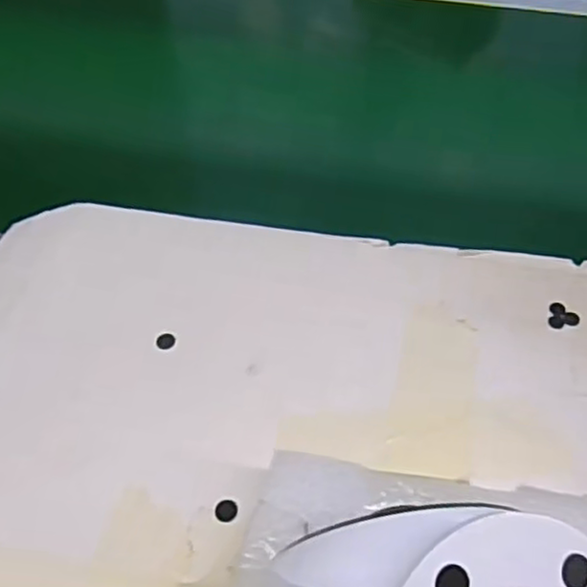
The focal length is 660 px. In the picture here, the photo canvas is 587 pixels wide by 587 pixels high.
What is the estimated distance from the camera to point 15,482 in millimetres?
346

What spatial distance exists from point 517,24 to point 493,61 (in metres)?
0.076

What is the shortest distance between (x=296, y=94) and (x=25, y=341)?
92.9 cm

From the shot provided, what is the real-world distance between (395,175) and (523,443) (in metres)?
0.973

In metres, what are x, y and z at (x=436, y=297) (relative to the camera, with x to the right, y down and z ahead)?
(0.088, 0.002, 0.403)

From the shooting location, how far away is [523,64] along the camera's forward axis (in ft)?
3.759

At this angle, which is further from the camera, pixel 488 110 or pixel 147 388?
pixel 488 110

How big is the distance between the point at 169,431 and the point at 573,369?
22.3 centimetres

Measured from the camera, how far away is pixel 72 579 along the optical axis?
0.313 m

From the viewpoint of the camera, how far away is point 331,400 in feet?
1.197

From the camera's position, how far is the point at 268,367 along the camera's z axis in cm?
38.1

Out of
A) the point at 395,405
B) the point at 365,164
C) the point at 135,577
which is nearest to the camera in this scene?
the point at 135,577

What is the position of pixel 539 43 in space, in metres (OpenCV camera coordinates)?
(0.441, -0.448, 1.119)

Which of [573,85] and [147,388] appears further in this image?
[573,85]

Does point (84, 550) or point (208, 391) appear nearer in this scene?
point (84, 550)

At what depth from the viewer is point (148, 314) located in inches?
16.15

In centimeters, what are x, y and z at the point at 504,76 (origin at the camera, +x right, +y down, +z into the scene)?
(38.8, -40.1, 116.3)

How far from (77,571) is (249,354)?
5.20 inches

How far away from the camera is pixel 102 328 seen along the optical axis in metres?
0.406

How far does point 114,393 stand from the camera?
1.253 ft

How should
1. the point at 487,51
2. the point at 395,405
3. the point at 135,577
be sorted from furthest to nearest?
1. the point at 487,51
2. the point at 395,405
3. the point at 135,577

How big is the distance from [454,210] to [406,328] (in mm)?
934

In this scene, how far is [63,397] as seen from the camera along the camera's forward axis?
381 millimetres
